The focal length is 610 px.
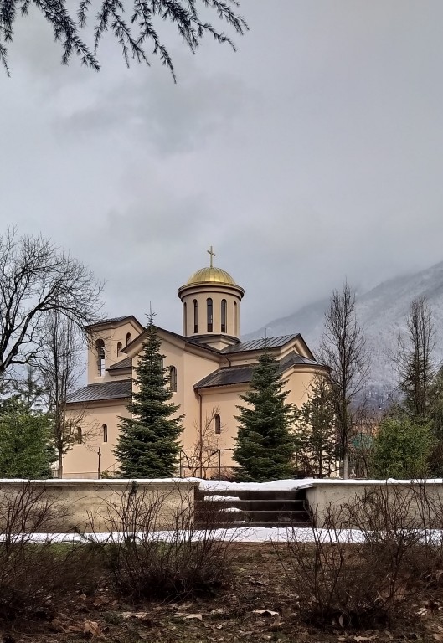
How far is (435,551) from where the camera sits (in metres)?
5.00

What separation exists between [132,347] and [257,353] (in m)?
7.24

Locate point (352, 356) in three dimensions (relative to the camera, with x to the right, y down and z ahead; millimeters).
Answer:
(4553, 1204, 21078)

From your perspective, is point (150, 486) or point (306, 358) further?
point (306, 358)

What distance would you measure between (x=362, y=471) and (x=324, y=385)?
12.5 feet

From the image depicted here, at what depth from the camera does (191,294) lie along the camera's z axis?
38.1 metres

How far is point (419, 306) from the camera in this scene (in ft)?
100.0

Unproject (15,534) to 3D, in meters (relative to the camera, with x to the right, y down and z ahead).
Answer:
(-1.45, 1.50, 4.30)

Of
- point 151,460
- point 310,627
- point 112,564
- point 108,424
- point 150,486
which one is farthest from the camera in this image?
point 108,424

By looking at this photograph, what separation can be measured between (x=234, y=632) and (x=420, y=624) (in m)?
1.27

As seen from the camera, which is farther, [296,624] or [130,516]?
[130,516]

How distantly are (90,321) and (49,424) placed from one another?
10.3 m

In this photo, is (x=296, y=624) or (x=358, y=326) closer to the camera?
(x=296, y=624)

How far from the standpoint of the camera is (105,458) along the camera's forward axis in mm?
34281

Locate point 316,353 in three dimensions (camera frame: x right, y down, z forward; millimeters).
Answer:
(4083, 1379, 26031)

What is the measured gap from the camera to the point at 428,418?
77.4ft

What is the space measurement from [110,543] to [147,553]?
1.87 ft

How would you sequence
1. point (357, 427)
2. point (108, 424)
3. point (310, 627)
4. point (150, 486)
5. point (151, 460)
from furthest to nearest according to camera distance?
point (108, 424) → point (357, 427) → point (151, 460) → point (150, 486) → point (310, 627)

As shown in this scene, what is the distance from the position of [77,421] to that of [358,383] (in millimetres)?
15858

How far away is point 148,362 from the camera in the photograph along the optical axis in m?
22.0

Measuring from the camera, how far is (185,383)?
32.0 meters

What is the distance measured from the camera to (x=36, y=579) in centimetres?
411

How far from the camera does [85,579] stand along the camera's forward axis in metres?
4.76
